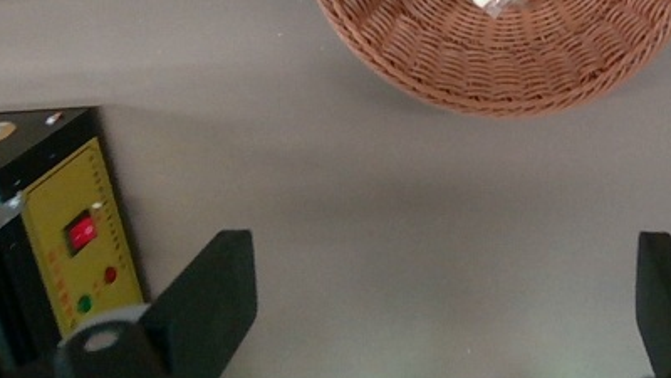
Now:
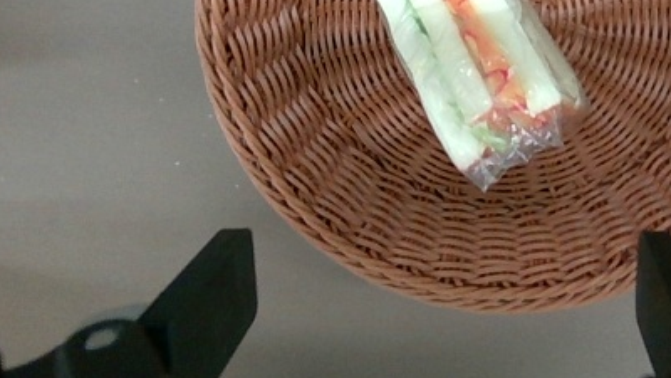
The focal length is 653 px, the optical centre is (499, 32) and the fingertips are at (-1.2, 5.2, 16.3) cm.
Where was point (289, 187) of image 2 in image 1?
[364, 39]
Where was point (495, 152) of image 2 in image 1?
out of view
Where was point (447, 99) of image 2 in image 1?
out of view
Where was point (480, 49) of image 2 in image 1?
out of view
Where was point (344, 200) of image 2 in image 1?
[401, 49]
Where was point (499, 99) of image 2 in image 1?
out of view
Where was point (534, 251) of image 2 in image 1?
[531, 77]
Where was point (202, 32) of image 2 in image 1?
out of view
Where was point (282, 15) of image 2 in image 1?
out of view
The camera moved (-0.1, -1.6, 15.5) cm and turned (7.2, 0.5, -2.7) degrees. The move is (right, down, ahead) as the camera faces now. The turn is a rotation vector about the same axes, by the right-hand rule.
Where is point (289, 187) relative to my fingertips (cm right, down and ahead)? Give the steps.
Same point in image 1: (364, 39)
Lens distortion: small
With the camera's turn undone = (364, 39) rotated by (-7.2, -0.5, 2.7) degrees = (355, 115)
Disparity in y = 115 - 187 = -72 px
Pixels from centre = 115 - 32 = 83 px
Depth = (focal length * move down - pixels from centre * move ahead) / disparity = (653 * (-1.6) - 83 * 15.5) / (-72) = (-1044.8 - 1286.5) / (-72) = -2331.3 / (-72) = 32.4 cm
Right of the camera = (x - centre x) * depth / focal length = (289 - 499) * 32.4 / 653 = -10.4 cm
Down from the camera = (y - centre y) * depth / focal length = (187 - 32) * 32.4 / 653 = 7.7 cm
From the fingertips = (right, down, depth) - fingertips = (-10.4, 7.7, 32.4) - (-1.2, 5.2, 16.3) = (-9.2, 2.5, 16.1) cm
If I closed now, would that point be between the fingertips? no
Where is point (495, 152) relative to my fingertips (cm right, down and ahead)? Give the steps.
Same point in image 1: out of view, so can't triangulate
Estimated depth ≈ 23.5 cm
Right of the camera = (x - centre x) * depth / focal length = (495 - 499) * 23.5 / 653 = -0.1 cm
Down from the camera = (y - centre y) * depth / focal length = (152 - 32) * 23.5 / 653 = 4.3 cm
From the fingertips = (right, down, depth) - fingertips = (-0.1, 4.3, 23.5) - (-1.2, 5.2, 16.3) = (1.1, -0.9, 7.2) cm
If I closed now, would that point be between the fingertips? no
